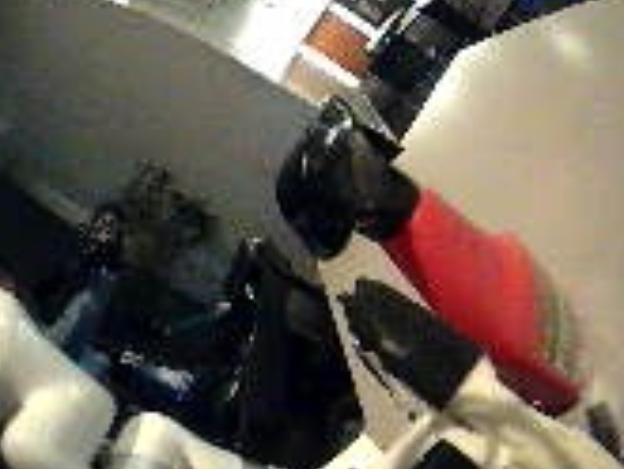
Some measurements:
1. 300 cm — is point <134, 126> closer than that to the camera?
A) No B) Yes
B) Yes
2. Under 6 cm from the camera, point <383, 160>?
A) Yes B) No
B) No
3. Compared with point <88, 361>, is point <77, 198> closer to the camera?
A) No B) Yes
A) No
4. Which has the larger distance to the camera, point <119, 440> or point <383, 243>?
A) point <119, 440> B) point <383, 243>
A) point <119, 440>
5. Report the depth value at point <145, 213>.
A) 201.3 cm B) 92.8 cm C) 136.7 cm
A) 201.3 cm
